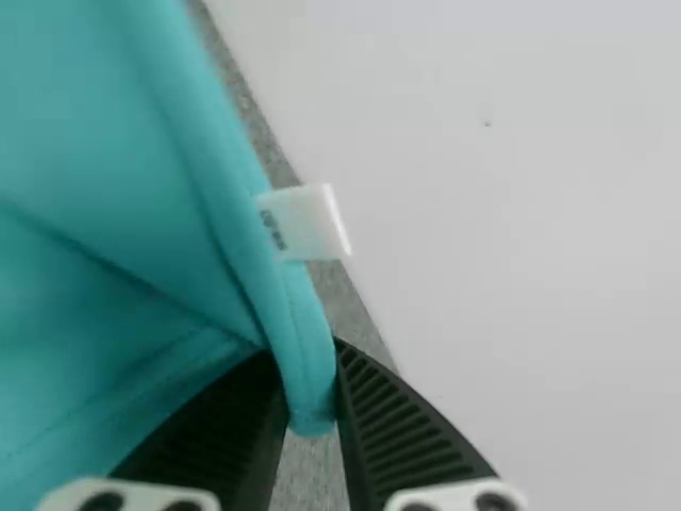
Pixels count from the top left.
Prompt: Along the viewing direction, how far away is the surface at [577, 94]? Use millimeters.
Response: 268 millimeters

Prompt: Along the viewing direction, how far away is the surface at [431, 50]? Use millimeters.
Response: 277 millimeters

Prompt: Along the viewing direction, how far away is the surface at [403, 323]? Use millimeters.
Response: 412 millimeters

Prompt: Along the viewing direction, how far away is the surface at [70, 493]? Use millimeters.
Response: 69 millimeters

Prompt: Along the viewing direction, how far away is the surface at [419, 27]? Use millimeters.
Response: 271 millimeters

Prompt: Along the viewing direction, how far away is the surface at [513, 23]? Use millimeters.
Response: 256 millimeters

